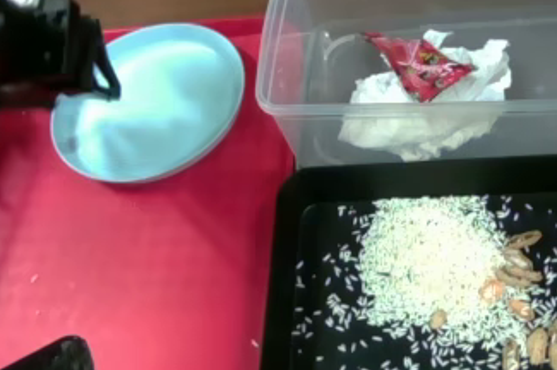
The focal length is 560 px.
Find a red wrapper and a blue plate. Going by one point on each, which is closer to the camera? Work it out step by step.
Red wrapper: at (424, 67), depth ≈ 45.2 cm
Blue plate: at (127, 139), depth ≈ 50.6 cm
Comparison: 45.2 < 50.6
Closer: red wrapper
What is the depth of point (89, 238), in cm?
46.4
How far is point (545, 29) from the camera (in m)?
0.52
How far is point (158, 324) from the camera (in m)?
0.42
